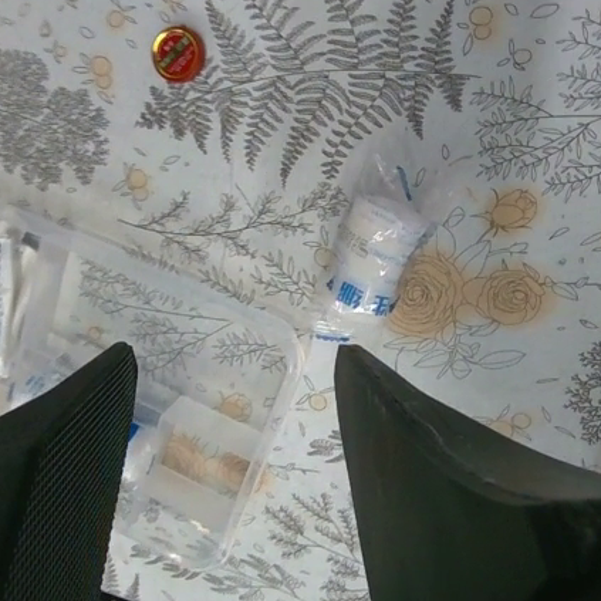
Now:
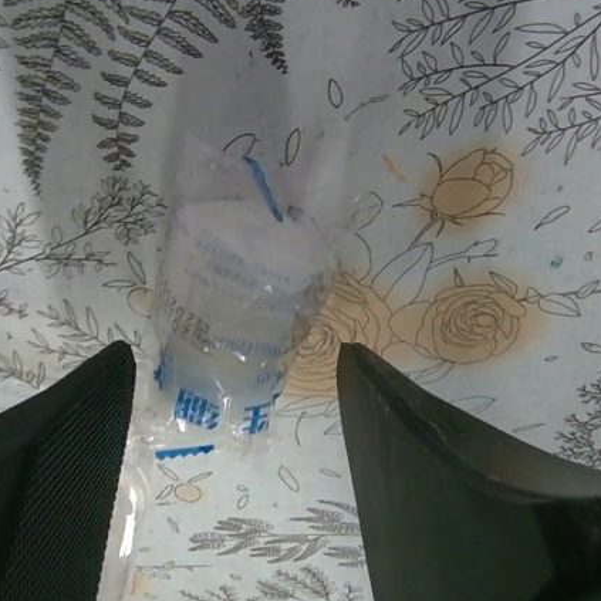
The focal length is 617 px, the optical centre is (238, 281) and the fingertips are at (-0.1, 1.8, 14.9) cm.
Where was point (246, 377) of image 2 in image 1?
[379, 277]
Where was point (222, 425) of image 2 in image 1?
[362, 305]
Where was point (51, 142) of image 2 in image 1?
[298, 160]
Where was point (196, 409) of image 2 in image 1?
[350, 294]
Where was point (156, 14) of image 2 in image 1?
[364, 105]
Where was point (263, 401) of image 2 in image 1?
[386, 295]
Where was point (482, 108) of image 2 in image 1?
[520, 168]
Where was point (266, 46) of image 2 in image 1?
[414, 125]
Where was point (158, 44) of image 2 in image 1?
[362, 119]
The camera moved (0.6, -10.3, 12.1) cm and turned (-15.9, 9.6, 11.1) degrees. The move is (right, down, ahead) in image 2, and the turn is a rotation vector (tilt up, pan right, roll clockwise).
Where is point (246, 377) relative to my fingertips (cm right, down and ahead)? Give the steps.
Same point in image 1: (379, 277)
Lens distortion: small
With the camera's turn undone = (379, 277) rotated by (15.9, -9.6, -11.1) degrees = (257, 86)
Shift in y = 86 - 377 = -291 px
Pixels from centre = 86 - 281 = -195 px
Depth = (focal length * move down - pixels from centre * move ahead) / shift = (617 * (-10.3) - (-195) * 12.1) / (-291) = (-6355.1 - (-2359.5)) / (-291) = -3995.6 / (-291) = 13.7 cm
Right of the camera = (x - centre x) * depth / focal length = (246 - 238) * 13.7 / 617 = 0.2 cm
Down from the camera = (y - centre y) * depth / focal length = (377 - 281) * 13.7 / 617 = 2.1 cm
Offset = (right, down, depth) - fingertips = (0.2, 2.1, 13.7) - (-0.1, 1.8, 14.9) = (0.3, 0.3, -1.2) cm
Would closing now pinch that exact spot? yes
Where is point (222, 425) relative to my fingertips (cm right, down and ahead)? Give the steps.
Same point in image 1: (362, 305)
Lens distortion: small
With the camera's turn undone = (362, 305) rotated by (15.9, -9.6, -11.1) degrees = (245, 118)
Shift in y = 118 - 425 = -307 px
Pixels from centre = 118 - 281 = -163 px
Depth = (focal length * move down - pixels from centre * move ahead) / shift = (617 * (-10.3) - (-163) * 12.1) / (-307) = (-6355.1 - (-1972.3)) / (-307) = -4382.8 / (-307) = 14.3 cm
Right of the camera = (x - centre x) * depth / focal length = (222 - 238) * 14.3 / 617 = -0.4 cm
Down from the camera = (y - centre y) * depth / focal length = (425 - 281) * 14.3 / 617 = 3.3 cm
Offset = (right, down, depth) - fingertips = (-0.4, 3.3, 14.3) - (-0.1, 1.8, 14.9) = (-0.3, 1.5, -0.6) cm
Would closing now pinch that exact spot? yes
